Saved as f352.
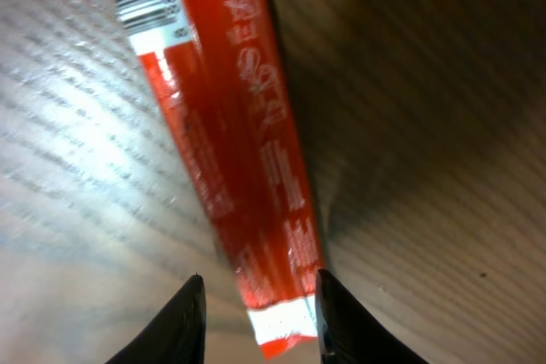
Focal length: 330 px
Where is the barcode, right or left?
left
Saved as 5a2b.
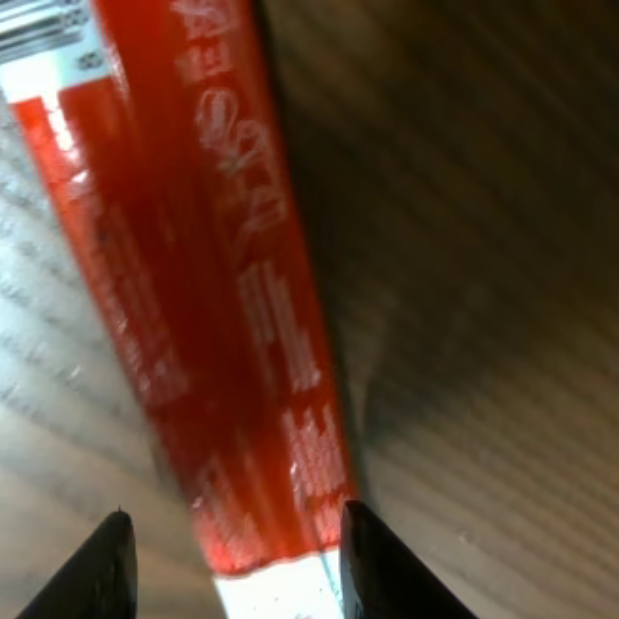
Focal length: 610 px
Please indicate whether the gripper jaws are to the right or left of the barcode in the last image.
right
